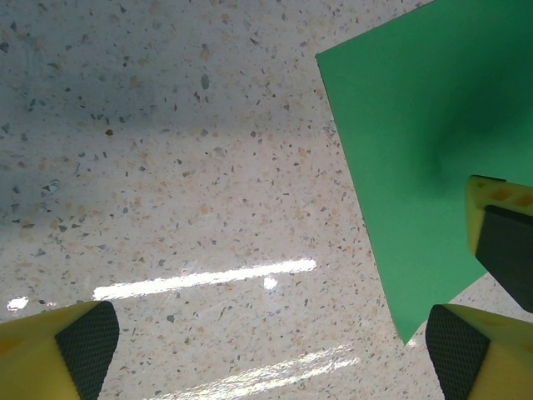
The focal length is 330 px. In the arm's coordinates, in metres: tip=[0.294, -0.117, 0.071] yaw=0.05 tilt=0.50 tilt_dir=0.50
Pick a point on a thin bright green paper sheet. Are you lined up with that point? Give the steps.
Thin bright green paper sheet: pixel (430, 91)
Spot straight below the gripper: (211, 243)
Gap right in the picture ≈ 0.127 m
Gap up in the picture ≈ 0.068 m
Picture right, in the arm's axes = (cos(yaw), sin(yaw)) = (cos(0.05), sin(0.05)) = (0.999, 0.050)
Picture up, in the arm's axes = (-sin(yaw), cos(yaw)) = (-0.050, 0.999)
Move = gap right · picture right + gap up · picture up = 0.127 · (0.999, 0.050) + 0.068 · (-0.050, 0.999) = (0.123, 0.074) m
Goal = tip + move = (0.294, -0.117) + (0.123, 0.074) = (0.417, -0.043) m
Distance to move = √(0.123² + 0.074²) = 0.144 m
Lined up (within 0.02 m)? 0.144 ≥ 0.02, so no
